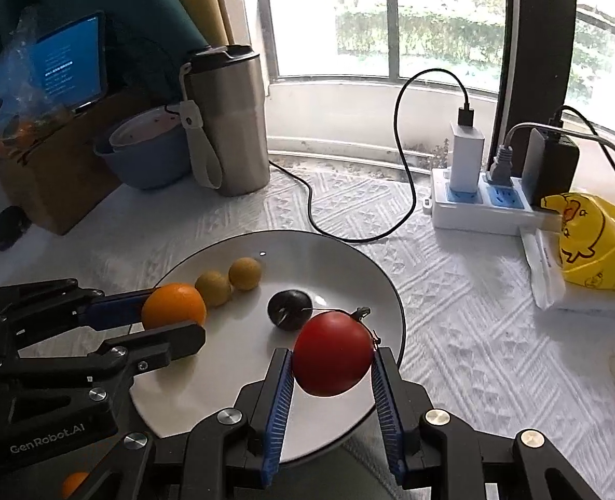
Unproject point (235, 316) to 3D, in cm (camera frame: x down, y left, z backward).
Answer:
(4.6, 5.2, -22.0)

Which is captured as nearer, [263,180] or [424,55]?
[263,180]

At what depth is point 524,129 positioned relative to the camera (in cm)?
25.6

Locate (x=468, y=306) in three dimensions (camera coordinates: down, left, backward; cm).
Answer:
(3.9, -11.4, -20.5)

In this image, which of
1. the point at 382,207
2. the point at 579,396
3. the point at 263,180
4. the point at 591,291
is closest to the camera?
the point at 579,396

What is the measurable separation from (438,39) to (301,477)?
1.851 m

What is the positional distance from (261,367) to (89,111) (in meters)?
0.416

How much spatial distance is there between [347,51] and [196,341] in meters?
1.901

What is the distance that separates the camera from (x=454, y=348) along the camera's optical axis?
18.3cm

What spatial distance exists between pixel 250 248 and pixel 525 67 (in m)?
0.330

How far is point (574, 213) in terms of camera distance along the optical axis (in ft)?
0.594

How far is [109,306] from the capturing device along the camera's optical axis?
0.150m

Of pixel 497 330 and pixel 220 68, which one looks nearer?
pixel 497 330

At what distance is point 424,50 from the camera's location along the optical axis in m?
1.394

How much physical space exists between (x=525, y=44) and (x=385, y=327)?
1.036ft

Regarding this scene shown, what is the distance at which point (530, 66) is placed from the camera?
0.757 feet

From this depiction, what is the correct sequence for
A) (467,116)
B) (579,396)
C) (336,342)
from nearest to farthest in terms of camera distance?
(336,342) → (579,396) → (467,116)

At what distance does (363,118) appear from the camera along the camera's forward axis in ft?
5.571

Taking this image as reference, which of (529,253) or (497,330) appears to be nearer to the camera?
(497,330)

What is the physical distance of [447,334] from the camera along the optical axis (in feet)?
0.629

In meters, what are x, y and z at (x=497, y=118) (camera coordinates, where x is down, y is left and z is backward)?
(-0.171, -0.235, -0.327)

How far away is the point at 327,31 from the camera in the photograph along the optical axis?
155.9cm

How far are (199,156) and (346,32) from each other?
1.699m
